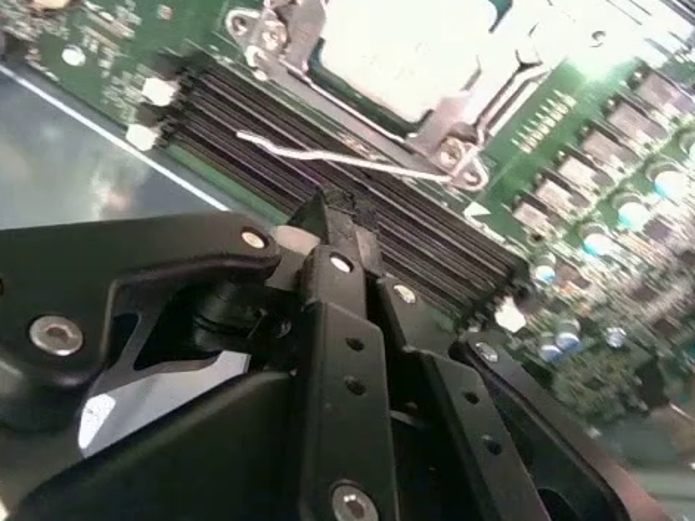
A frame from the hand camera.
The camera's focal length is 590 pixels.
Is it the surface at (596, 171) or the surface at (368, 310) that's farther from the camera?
surface at (596, 171)
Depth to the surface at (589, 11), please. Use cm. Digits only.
16.7
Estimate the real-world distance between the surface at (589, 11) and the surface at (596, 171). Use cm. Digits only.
4.9
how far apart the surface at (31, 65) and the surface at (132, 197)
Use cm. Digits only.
7.1
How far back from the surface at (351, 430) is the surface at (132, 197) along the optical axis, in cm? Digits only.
13.4
